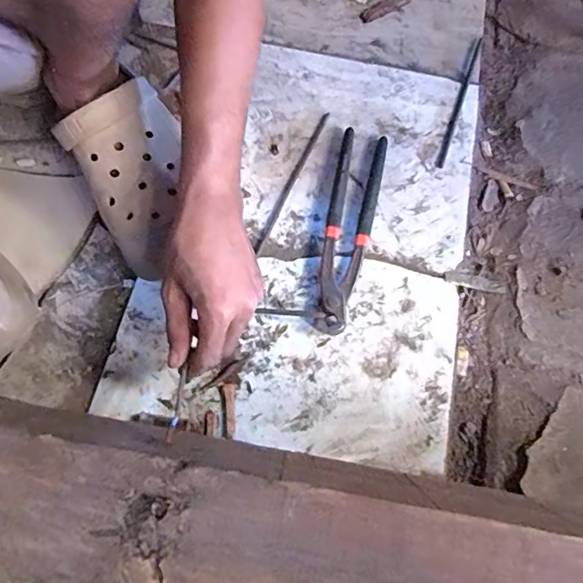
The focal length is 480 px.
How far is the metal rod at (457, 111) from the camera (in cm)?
55.7
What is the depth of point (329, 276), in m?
0.47
